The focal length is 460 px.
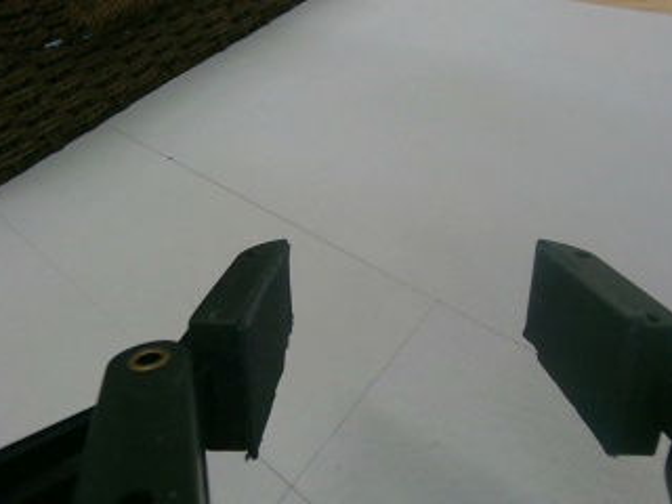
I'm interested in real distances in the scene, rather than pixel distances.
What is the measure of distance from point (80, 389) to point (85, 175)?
0.158 metres

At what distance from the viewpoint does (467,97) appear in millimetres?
288

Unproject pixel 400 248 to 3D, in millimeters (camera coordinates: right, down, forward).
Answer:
(31, -2, 219)

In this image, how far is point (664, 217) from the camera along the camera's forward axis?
201 mm

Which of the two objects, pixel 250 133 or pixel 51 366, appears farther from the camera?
pixel 250 133

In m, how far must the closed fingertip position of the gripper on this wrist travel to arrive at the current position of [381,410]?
0.079

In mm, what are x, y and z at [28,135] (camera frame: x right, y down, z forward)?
(-201, -76, 312)

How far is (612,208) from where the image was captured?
210 mm

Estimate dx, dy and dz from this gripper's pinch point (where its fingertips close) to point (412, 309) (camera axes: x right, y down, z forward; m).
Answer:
(0.016, 0.019, 0.084)

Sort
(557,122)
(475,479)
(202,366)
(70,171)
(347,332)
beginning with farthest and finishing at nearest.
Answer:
1. (70,171)
2. (557,122)
3. (347,332)
4. (475,479)
5. (202,366)

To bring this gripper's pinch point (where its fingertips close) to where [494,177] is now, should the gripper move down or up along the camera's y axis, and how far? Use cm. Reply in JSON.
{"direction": "up", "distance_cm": 4.6}

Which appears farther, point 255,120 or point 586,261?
point 255,120

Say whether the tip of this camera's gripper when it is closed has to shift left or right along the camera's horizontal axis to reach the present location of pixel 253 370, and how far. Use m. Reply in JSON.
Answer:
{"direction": "left", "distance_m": 0.030}

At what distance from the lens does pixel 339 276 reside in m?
0.215

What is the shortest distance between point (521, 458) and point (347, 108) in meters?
0.233

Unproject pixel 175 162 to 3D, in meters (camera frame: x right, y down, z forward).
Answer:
(-0.101, -0.057, 0.297)

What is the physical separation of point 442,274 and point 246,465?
11.1 centimetres

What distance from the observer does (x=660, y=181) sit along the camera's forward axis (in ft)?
0.705

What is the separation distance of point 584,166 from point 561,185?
0.020 m

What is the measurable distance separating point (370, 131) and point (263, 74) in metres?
0.119

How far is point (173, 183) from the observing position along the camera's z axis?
0.931ft

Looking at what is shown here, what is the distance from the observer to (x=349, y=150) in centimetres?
27.5

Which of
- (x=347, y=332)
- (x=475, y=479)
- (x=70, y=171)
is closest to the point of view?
(x=475, y=479)

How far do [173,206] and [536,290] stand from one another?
223 mm

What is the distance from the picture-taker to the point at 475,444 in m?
0.156

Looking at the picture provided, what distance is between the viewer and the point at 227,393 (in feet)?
0.240

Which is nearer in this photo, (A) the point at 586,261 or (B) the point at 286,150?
(A) the point at 586,261
